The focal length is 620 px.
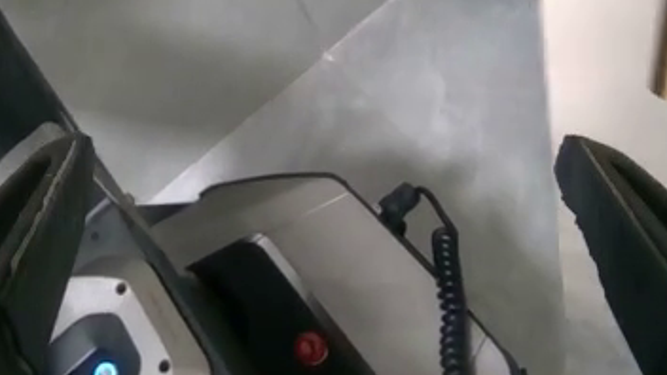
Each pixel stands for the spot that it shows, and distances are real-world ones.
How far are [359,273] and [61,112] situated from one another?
0.296m

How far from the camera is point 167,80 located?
88.0 cm

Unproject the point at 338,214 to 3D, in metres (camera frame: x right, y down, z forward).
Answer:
(0.003, 0.027, 0.611)

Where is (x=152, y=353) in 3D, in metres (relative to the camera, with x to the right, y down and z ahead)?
(-0.103, 0.094, 0.346)

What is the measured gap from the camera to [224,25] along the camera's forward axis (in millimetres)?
859

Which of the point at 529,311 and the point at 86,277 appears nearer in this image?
the point at 86,277

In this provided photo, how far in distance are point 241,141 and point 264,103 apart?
0.072 meters

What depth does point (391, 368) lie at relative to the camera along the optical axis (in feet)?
1.761

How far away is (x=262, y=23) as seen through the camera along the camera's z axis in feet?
2.918

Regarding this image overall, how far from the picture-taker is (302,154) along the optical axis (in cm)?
92.6

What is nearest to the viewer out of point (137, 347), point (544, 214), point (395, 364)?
point (137, 347)

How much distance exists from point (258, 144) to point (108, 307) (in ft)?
2.057

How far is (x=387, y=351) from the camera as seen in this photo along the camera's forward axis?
0.544 meters

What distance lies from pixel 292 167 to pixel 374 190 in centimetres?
14.7

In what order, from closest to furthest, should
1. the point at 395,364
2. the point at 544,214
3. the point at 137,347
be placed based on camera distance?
1. the point at 137,347
2. the point at 395,364
3. the point at 544,214

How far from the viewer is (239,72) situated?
0.937 metres

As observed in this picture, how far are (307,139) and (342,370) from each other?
45.2cm

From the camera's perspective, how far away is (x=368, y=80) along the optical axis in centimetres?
90.4

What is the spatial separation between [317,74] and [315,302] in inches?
18.49

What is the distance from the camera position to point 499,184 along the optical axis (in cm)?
76.8

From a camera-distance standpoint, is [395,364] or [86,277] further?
[395,364]

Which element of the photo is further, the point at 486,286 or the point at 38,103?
the point at 486,286

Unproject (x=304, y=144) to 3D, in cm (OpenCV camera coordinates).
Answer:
(-4.6, -6.5, 93.0)
